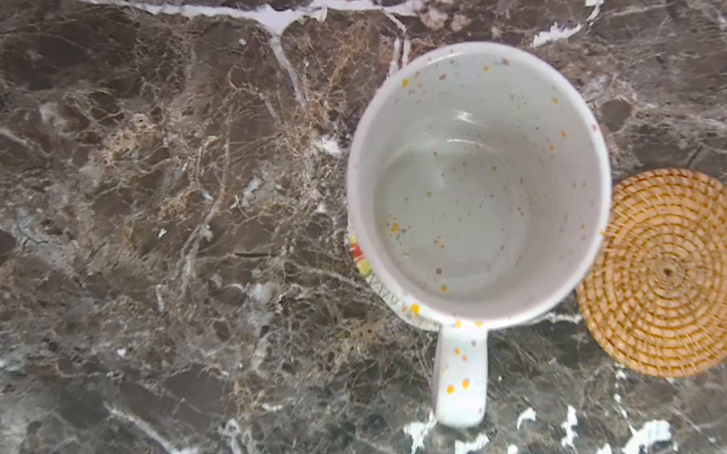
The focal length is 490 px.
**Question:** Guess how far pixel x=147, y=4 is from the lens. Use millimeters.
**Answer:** It's about 290 mm away.

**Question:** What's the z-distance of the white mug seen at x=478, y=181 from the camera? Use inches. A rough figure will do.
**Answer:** Its depth is about 10 in.

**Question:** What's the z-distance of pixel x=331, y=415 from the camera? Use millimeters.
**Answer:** It's 260 mm away.

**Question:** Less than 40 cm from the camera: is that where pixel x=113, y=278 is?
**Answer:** yes

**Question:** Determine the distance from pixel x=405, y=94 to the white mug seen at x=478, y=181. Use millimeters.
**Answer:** It's about 92 mm.

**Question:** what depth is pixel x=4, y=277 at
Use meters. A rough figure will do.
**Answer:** The depth is 0.28 m.

